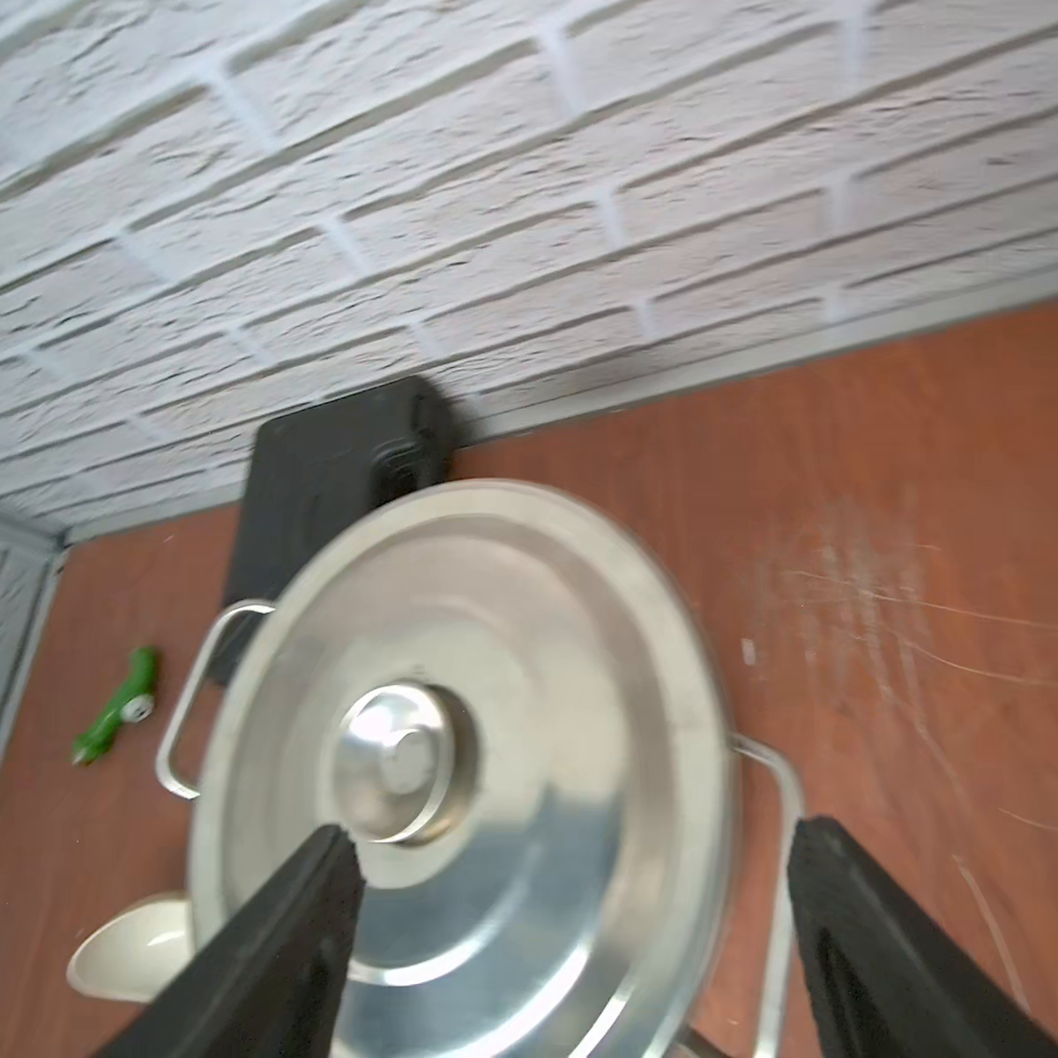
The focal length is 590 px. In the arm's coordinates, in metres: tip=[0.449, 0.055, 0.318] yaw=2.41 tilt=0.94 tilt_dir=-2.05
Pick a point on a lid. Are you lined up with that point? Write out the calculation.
Lid: pixel (475, 696)
Spot straight below the gripper: (712, 840)
Offset right in the image ≈ -0.096 m
Offset up in the image ≈ 0.051 m
Image right, in the arm's axes = (cos(yaw), sin(yaw)) = (cos(2.41), sin(2.41)) = (-0.744, 0.668)
Image up, in the arm's axes = (-sin(yaw), cos(yaw)) = (-0.668, -0.744)
Move = offset right × image right + offset up × image up = -0.096 × (-0.744, 0.668) + 0.051 × (-0.668, -0.744) = (0.037, -0.102) m
Target = tip + move = (0.449, 0.055) + (0.037, -0.102) = (0.486, -0.047) m
Length of the move = √(0.037² + (-0.102)²) = 0.109 m
Lined up (within 0.02 m)? 0.109 ≥ 0.02, so no
